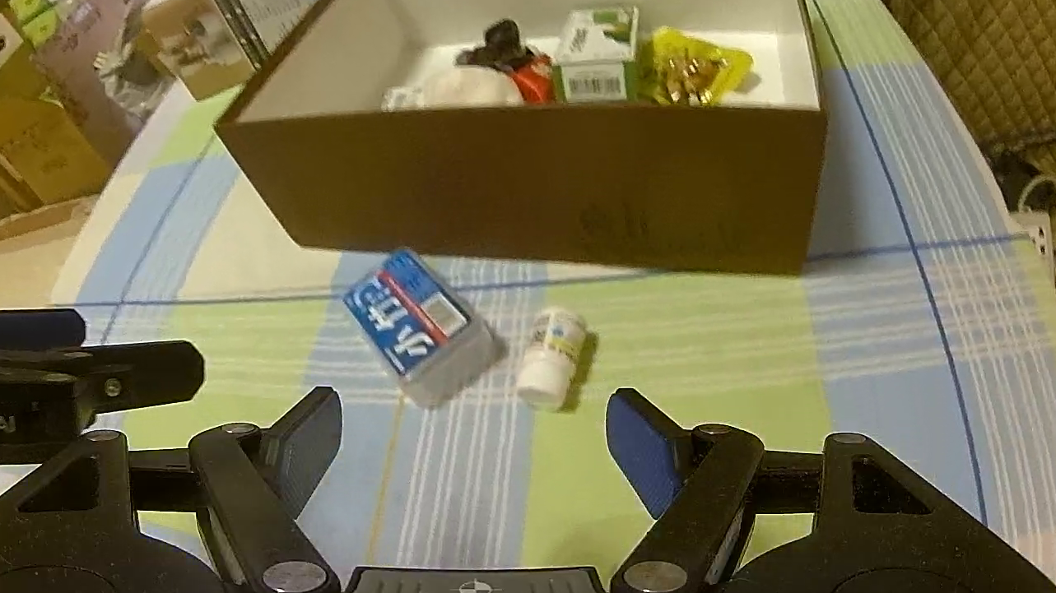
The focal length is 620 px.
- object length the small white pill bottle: 5.0 cm
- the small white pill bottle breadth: 2.7 cm
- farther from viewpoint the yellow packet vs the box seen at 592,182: The yellow packet
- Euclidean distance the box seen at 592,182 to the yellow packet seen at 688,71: 17.2 cm
